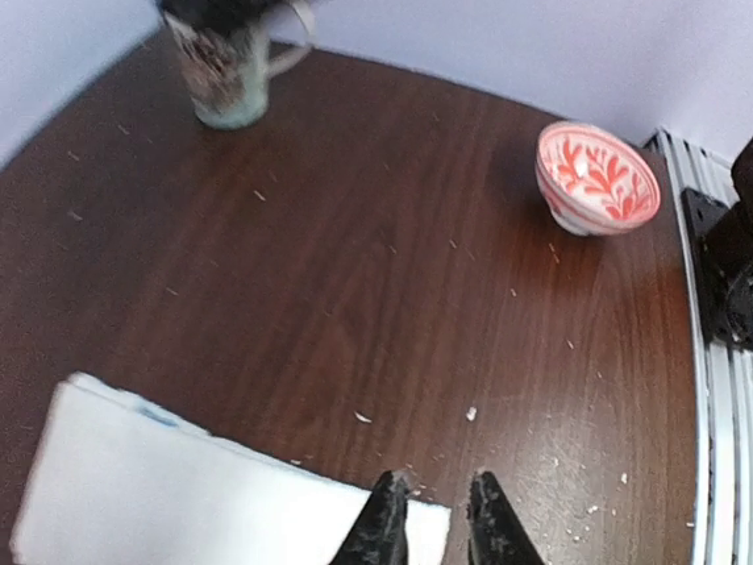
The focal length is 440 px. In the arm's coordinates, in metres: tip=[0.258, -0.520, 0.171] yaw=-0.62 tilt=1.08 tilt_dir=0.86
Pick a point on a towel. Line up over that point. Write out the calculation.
Towel: at (133, 486)
Where the gripper would land: (387, 526)
Error right in the image ≈ -0.147 m
Error up in the image ≈ -0.002 m
Image right, in the arm's axes = (cos(yaw), sin(yaw)) = (cos(-0.62), sin(-0.62)) = (0.814, -0.581)
Image up, in the arm's axes = (-sin(yaw), cos(yaw)) = (0.581, 0.814)
Move = error right × image right + error up × image up = -0.147 × (0.814, -0.581) + (-0.002) × (0.581, 0.814) = (-0.121, 0.084) m
New position = tip + move = (0.258, -0.520) + (-0.121, 0.084) = (0.137, -0.436) m
Distance to move = √((-0.121)² + 0.084²) = 0.147 m
Lined up before moving (within 0.02 m)? 0.147 ≥ 0.02, so no
